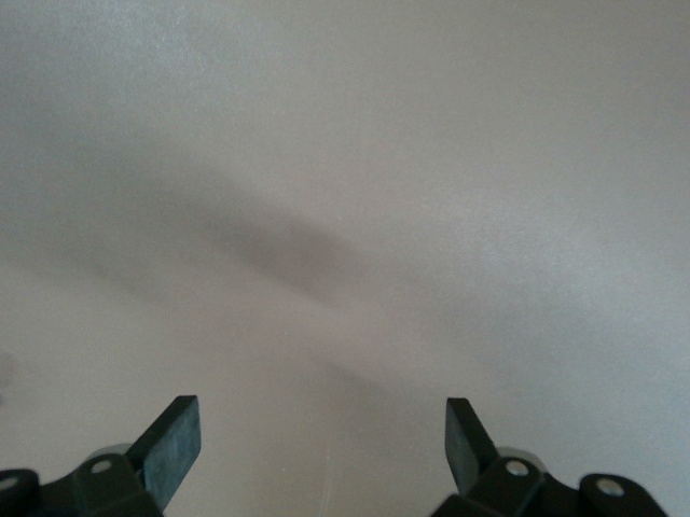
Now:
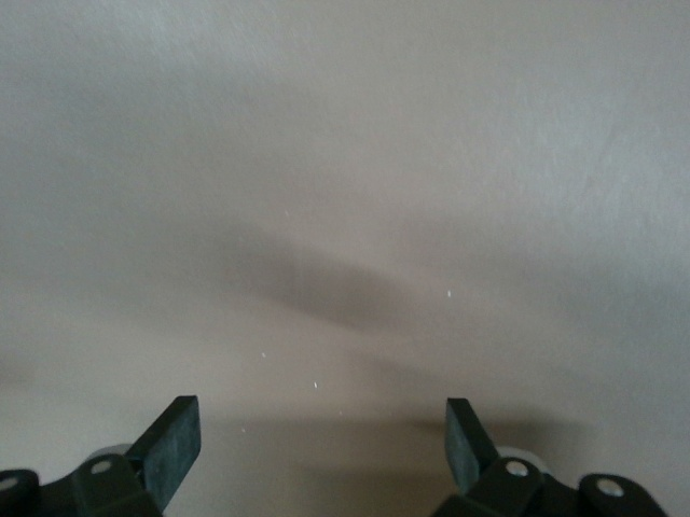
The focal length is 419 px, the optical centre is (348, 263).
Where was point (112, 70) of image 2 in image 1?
[207, 335]
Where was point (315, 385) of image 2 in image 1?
out of view
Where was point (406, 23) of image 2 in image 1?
[452, 350]
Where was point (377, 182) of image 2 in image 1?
[405, 448]
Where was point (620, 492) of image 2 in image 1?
on the gripper
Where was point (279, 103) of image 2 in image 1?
[342, 384]
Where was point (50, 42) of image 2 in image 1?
[158, 305]
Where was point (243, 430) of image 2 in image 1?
out of view
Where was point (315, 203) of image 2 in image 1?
[353, 454]
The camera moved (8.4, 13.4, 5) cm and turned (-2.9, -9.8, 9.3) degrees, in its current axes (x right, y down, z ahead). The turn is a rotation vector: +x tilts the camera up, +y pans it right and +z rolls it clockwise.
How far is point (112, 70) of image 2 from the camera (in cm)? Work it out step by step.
Match in image 1: (207, 335)
Lens distortion: small
With the camera's turn undone = (207, 335) rotated by (2.9, 9.8, -9.3) degrees = (295, 326)
Parallax in y = 326 − 70 = 256 px
Pixels from centre = 326 − 263 = 63 px
Depth = (focal length × move down − pixels from centre × move ahead) / parallax = (419 × 13.4 − 63 × 5) / 256 = (5614.6 − 315) / 256 = 5299.6 / 256 = 20.7 cm
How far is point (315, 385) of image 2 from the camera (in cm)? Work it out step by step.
Match in image 1: out of view, so can't triangulate
Estimated depth ≈ 24.8 cm
